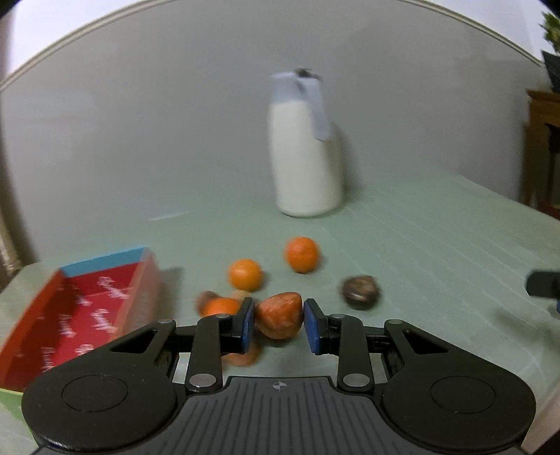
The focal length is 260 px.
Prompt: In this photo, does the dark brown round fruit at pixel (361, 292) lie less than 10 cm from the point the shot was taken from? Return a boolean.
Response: False

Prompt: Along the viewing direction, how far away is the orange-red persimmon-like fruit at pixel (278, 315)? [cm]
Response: Around 16 cm.

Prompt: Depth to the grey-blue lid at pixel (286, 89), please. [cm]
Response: 39 cm, roughly.

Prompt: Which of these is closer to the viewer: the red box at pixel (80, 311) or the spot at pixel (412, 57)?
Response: Closer: the red box at pixel (80, 311)

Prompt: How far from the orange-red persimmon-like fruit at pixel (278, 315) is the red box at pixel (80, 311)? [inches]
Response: They're about 12 in apart.

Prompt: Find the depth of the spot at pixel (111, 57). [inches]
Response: I'd say 15 in.

